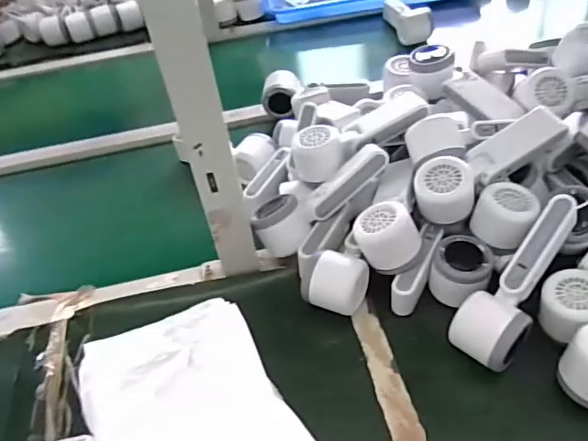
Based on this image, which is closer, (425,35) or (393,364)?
(393,364)

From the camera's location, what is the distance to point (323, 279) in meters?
0.512

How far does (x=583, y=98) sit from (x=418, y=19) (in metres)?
0.423

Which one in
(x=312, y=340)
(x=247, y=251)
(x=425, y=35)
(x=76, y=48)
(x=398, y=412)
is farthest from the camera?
(x=76, y=48)

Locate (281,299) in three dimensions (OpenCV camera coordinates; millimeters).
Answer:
(-13, 82, 535)

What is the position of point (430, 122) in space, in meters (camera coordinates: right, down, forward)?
(0.149, -0.107, 0.573)

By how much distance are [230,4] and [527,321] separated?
0.908 m

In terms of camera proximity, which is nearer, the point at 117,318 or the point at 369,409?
the point at 369,409

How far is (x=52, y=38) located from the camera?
1.139 metres

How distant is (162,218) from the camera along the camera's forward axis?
1.054 metres

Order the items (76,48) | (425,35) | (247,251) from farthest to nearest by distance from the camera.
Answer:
1. (76,48)
2. (425,35)
3. (247,251)

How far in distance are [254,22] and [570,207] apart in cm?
85.2

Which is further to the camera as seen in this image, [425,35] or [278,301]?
[425,35]

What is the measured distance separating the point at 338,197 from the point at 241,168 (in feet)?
0.567

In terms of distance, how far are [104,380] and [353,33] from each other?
36.42 inches

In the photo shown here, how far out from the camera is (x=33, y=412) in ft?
1.637

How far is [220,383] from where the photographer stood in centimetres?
45.1

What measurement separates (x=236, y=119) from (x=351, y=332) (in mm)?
444

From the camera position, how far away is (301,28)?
3.752ft

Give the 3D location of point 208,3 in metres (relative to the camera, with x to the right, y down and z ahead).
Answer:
(-0.169, -0.426, 1.043)

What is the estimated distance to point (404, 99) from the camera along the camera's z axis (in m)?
0.628

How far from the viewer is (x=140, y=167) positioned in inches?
39.32

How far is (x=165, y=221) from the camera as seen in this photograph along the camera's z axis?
105.7 cm
